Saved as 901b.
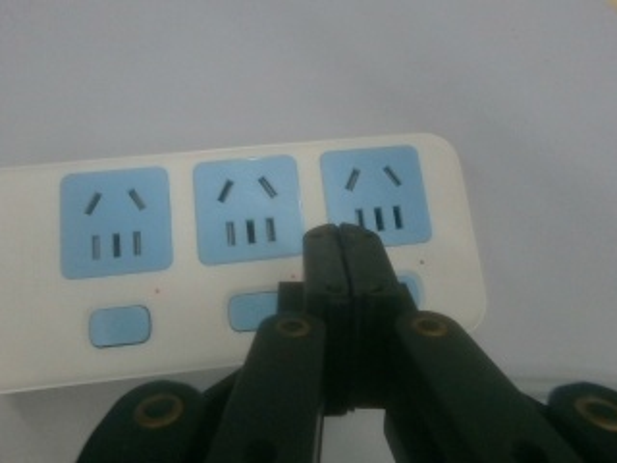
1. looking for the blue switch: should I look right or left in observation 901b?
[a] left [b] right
[a]
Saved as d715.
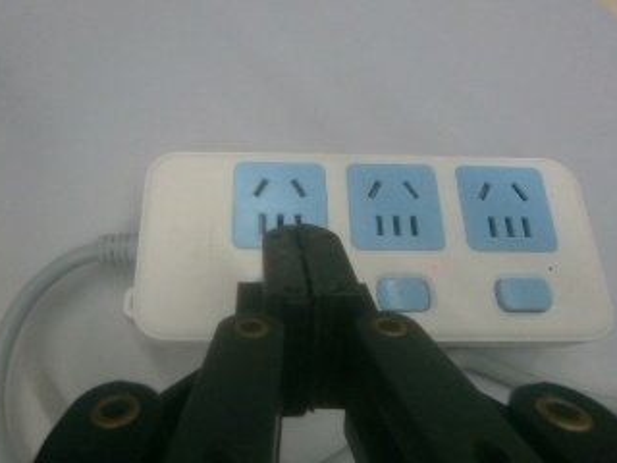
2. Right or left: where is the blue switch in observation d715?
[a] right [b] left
[a]
